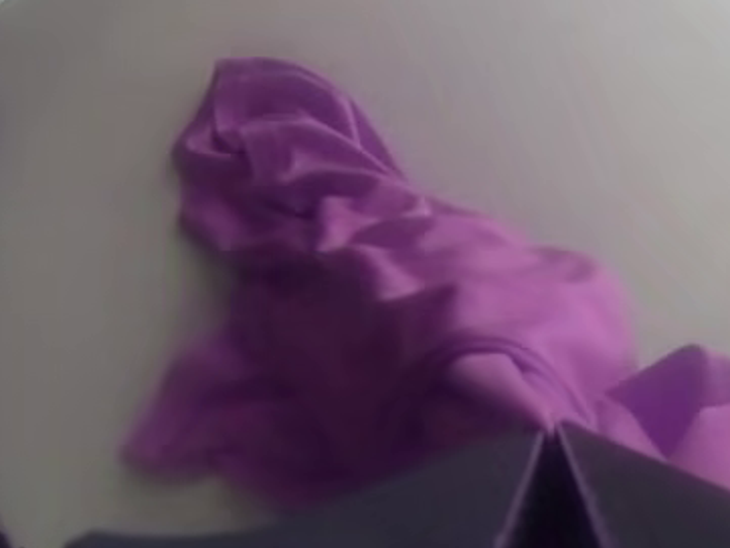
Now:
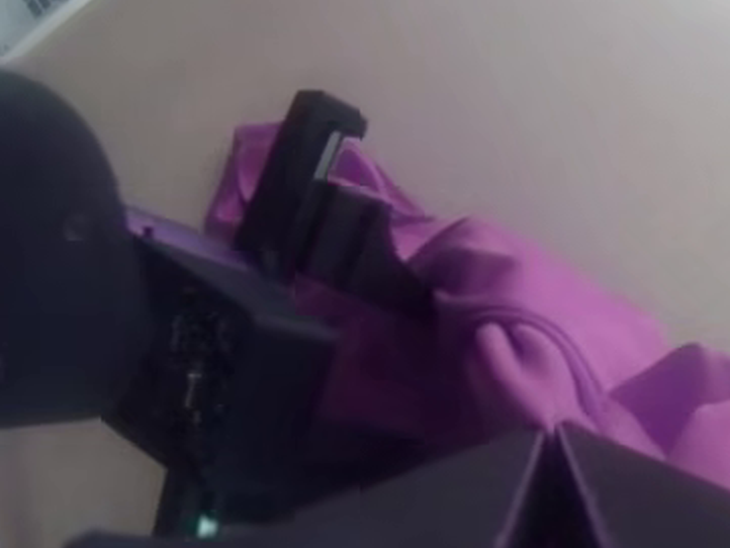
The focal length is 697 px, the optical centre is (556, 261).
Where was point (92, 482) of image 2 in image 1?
[52, 430]
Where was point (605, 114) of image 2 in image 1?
[605, 83]
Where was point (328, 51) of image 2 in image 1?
[323, 5]
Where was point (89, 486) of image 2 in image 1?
[50, 434]
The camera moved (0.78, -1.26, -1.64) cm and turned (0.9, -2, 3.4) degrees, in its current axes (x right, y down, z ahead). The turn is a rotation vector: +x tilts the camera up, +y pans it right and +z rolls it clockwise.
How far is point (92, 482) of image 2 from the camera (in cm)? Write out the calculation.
Same point in image 1: (52, 430)
Lens distortion: too large to triangulate
Depth ≈ 36.6 cm
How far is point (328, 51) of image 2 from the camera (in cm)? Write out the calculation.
Same point in image 1: (323, 5)
Lens distortion: too large to triangulate
Depth ≈ 53.9 cm
